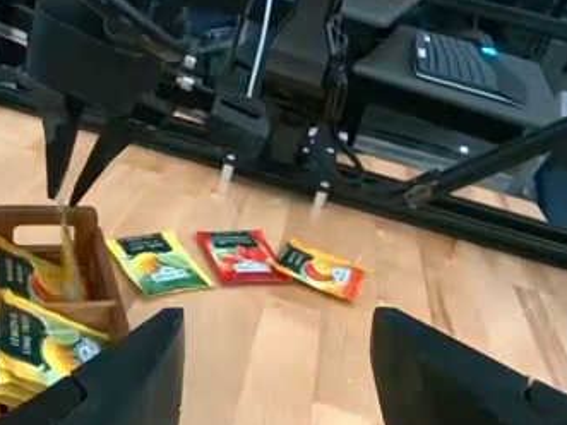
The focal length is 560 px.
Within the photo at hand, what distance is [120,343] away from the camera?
83 mm

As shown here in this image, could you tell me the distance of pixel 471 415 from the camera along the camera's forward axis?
0.071 meters

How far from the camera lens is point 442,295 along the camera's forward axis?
52.7 cm

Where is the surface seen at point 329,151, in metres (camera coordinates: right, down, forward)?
(0.052, -0.072, 0.680)

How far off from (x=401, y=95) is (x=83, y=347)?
80.7cm

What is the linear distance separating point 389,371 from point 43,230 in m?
0.414

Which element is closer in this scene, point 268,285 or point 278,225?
point 268,285

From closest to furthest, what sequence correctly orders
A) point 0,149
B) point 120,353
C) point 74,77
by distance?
point 120,353, point 74,77, point 0,149

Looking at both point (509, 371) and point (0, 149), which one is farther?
point (0, 149)

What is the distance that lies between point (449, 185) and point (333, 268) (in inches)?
7.50

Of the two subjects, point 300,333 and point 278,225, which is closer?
point 300,333

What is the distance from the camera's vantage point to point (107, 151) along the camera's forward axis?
1.018 ft

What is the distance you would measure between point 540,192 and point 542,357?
1.372 m

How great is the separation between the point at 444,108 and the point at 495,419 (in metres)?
0.961

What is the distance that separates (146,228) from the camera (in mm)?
493

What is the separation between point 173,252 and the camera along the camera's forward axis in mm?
468

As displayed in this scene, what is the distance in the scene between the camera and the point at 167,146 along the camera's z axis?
25.25 inches

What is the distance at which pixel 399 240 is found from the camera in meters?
0.601

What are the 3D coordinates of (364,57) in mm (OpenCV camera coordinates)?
(141, -280, 1047)

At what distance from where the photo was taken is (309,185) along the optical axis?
2.059 feet

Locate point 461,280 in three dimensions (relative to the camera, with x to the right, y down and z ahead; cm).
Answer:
(17.1, 6.7, 56.2)

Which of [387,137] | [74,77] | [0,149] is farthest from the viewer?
[387,137]

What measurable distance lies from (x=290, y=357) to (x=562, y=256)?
0.387 m
